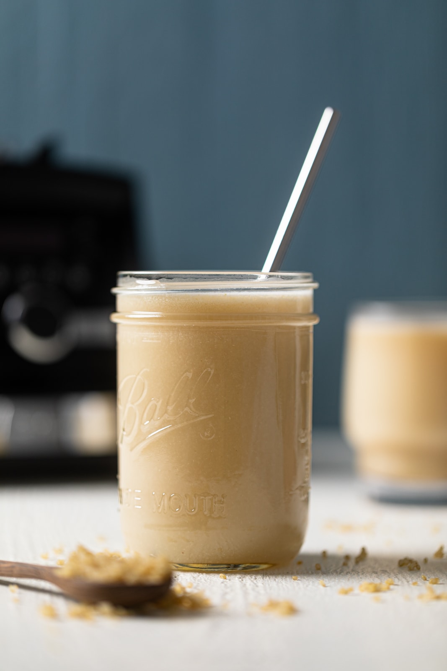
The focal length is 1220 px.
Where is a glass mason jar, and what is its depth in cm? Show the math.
Pixel: (214, 415)
Edges: (212, 272), (218, 568)
Size in pixels = √((218 - 212)² + (568 - 272)²) = 296 px
Real size ≈ 12.1 cm
Depth = focal length × real size / size in pixels = 1220 × 12.1 / 296 = 49.9 cm
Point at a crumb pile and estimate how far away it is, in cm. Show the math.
Pixel: (116, 567)
Edges: (65, 563), (171, 572)
Size in pixels = √((171 - 65)² + (572 - 563)²) = 106 px
Real size ≈ 4.0 cm
Depth = focal length × real size / size in pixels = 1220 × 4.0 / 106 = 46.0 cm
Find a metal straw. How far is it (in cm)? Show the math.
Pixel: (302, 189)
Edges: (269, 271), (333, 110)
Size in pixels = √((333 - 269)² + (271 - 110)²) = 173 px
Real size ≈ 7.4 cm
Depth = focal length × real size / size in pixels = 1220 × 7.4 / 173 = 52.2 cm
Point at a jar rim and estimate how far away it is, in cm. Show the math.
Pixel: (210, 280)
Edges: (118, 282), (313, 280)
Size in pixels = √((313 - 118)² + (282 - 280)²) = 195 px
Real size ≈ 8.1 cm
Depth = focal length × real size / size in pixels = 1220 × 8.1 / 195 = 50.7 cm
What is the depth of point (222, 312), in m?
0.49
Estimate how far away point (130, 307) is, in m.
0.51
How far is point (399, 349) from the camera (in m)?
0.69
